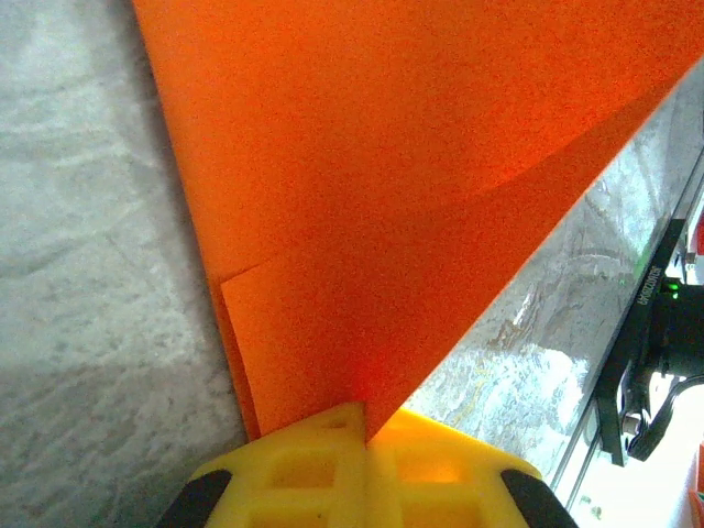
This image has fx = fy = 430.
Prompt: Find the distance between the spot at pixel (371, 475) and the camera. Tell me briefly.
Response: Depth: 6.2 centimeters.

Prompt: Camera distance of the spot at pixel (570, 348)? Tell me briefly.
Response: The spot at pixel (570, 348) sits about 19.8 centimeters away.

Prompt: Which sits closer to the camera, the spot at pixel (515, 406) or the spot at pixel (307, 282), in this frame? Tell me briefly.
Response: the spot at pixel (307, 282)

